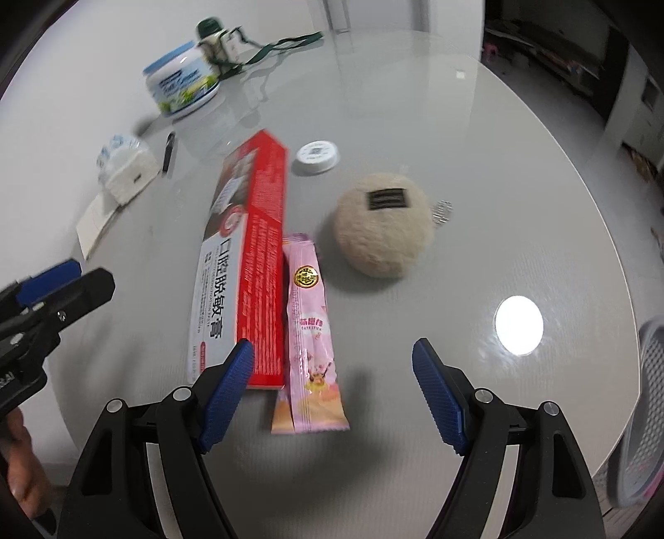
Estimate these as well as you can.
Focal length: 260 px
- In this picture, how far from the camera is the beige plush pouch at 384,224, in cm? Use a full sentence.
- The beige plush pouch at 384,224 lies at roughly 14.4cm from the camera.
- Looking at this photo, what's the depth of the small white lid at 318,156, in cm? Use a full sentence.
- Seen from the camera, the small white lid at 318,156 lies at a depth of 22.2cm.
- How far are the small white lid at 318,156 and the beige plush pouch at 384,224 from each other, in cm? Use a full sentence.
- A string stretched from the small white lid at 318,156 to the beige plush pouch at 384,224 would measure 12.4cm.
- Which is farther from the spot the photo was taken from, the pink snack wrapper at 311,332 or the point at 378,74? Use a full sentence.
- Between the pink snack wrapper at 311,332 and the point at 378,74, the more distant from the lens is the point at 378,74.
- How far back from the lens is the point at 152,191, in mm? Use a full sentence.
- The distance between the lens and the point at 152,191 is 286mm.
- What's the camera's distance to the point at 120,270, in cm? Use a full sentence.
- Along the camera's viewing axis, the point at 120,270 is 23.5cm out.
